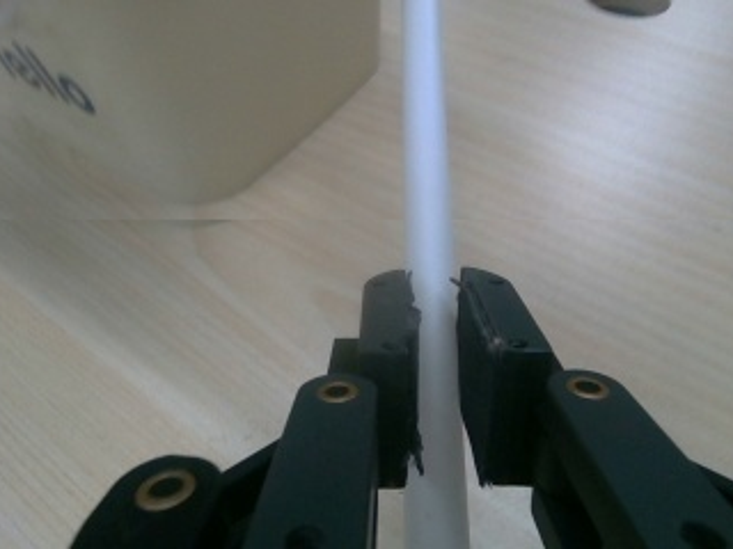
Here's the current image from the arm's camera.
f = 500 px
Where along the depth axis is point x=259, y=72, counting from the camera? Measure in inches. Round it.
Point x=259, y=72 sits about 7 inches away.
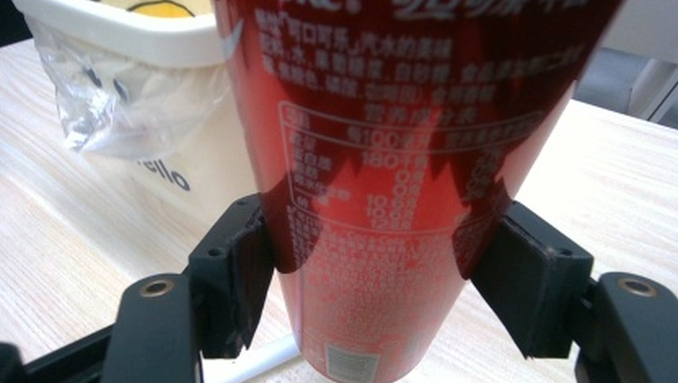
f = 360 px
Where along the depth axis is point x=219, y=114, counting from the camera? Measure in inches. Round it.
Point x=219, y=114 sits about 6 inches away.
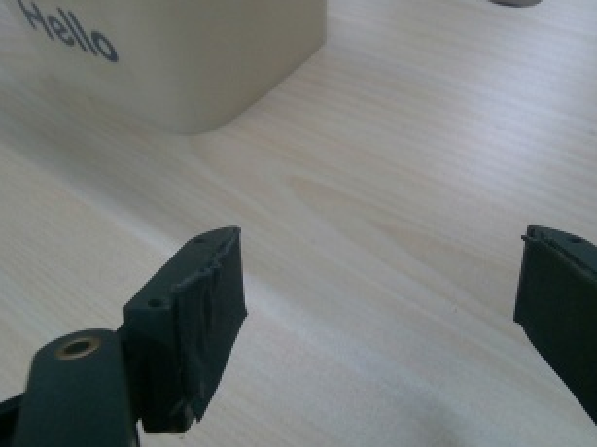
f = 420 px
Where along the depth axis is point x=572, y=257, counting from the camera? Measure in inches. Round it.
Point x=572, y=257 sits about 3 inches away.
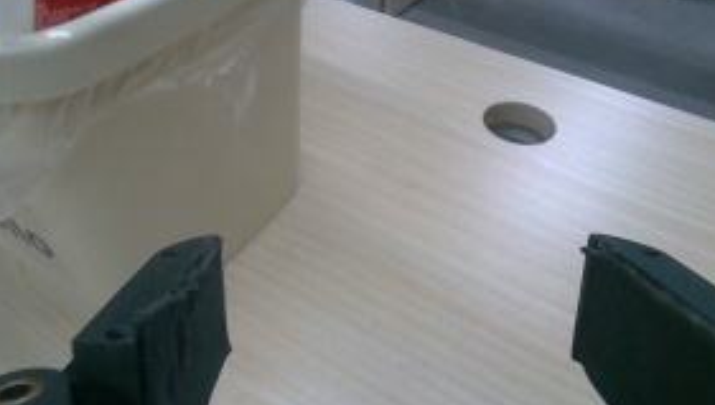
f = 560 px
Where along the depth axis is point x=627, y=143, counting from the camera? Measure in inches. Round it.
Point x=627, y=143 sits about 15 inches away.
